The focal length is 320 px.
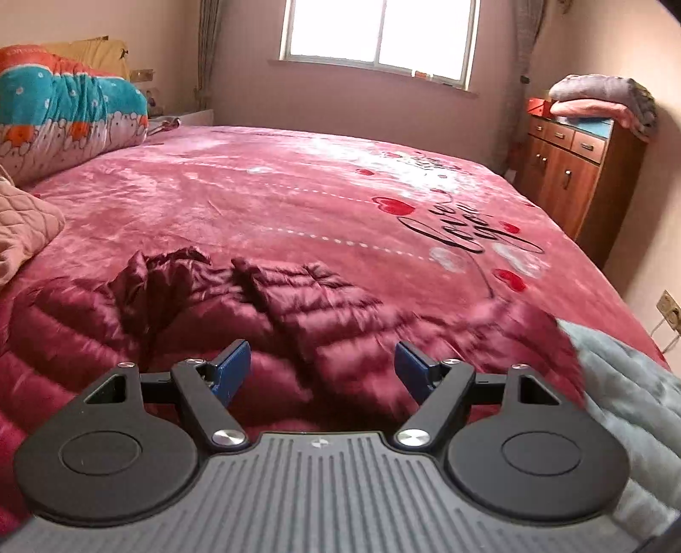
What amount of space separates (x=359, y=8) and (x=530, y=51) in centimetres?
119.2

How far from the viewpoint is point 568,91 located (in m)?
1.052

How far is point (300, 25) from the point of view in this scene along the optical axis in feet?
5.568

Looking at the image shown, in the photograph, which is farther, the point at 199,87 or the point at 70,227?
the point at 199,87

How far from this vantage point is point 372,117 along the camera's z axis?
195.8 cm

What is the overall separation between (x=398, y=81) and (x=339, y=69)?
40.5 centimetres

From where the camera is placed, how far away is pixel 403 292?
302 millimetres

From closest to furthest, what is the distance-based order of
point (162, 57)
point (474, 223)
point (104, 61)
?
point (474, 223)
point (104, 61)
point (162, 57)

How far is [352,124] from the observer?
2001 millimetres

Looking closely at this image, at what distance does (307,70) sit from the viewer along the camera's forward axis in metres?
1.835

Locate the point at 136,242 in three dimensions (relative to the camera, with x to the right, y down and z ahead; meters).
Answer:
(-0.244, -0.046, 0.341)

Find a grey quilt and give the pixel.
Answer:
(629, 383)

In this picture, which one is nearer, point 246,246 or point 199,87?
point 246,246

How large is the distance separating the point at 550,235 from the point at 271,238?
1.573ft

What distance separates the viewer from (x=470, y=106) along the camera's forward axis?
1783 millimetres

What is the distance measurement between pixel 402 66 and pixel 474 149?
2.516 ft

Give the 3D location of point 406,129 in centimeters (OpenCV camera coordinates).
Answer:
(50.0, -102.1, 196.2)

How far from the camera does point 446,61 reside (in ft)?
5.574
